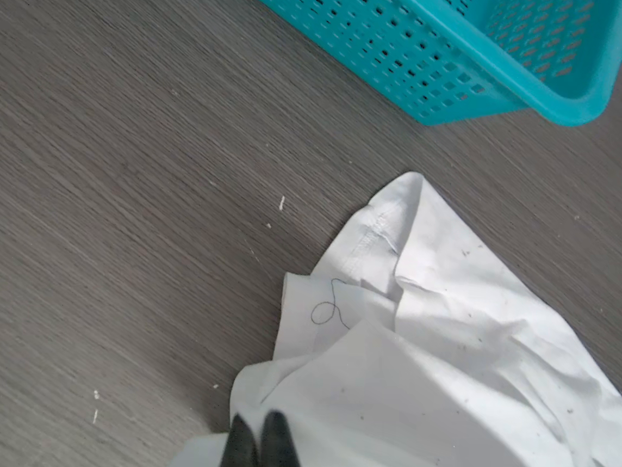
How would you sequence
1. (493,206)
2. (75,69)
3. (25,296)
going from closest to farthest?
(25,296), (75,69), (493,206)

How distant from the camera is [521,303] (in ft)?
1.014

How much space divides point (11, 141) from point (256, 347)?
0.192 meters

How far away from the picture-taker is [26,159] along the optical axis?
194mm

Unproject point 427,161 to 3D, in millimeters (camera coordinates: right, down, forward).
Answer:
(88, -53, 309)

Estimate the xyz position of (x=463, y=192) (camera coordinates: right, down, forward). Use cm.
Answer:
(11.8, -3.1, 31.8)

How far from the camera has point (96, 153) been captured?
0.211 m

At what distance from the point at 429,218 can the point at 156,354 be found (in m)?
0.217

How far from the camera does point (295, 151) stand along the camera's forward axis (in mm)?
265

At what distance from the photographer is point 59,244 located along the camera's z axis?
19.5cm

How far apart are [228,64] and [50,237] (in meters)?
0.161

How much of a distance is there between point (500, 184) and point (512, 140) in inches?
1.68

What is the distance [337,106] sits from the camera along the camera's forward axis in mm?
285

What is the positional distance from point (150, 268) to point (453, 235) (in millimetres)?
224

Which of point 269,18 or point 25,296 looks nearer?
point 25,296

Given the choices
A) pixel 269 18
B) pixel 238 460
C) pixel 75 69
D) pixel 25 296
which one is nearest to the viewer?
pixel 238 460

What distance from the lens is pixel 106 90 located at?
8.60 inches

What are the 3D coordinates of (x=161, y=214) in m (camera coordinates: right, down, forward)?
(-0.096, -0.011, 0.221)

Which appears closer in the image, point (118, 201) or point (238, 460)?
point (238, 460)

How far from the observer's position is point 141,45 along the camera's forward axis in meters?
0.232

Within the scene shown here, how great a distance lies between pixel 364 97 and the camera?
29.6cm

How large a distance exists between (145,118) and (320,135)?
0.125 meters

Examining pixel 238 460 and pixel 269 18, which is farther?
pixel 269 18
